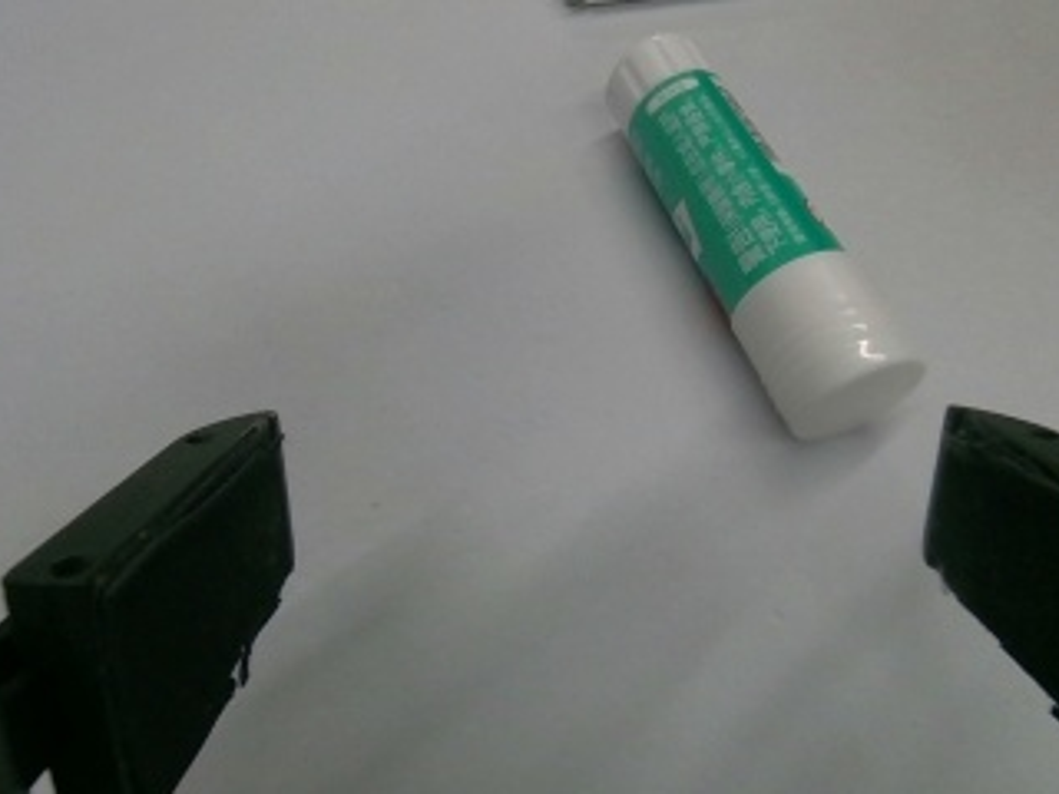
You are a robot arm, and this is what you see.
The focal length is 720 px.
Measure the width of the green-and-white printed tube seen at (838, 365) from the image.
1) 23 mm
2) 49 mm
1
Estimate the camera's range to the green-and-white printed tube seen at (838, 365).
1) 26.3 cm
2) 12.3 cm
2
